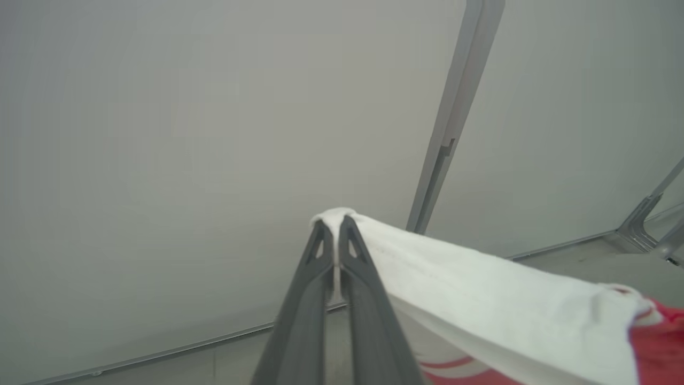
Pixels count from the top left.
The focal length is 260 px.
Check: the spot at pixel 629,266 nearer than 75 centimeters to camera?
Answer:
Yes.
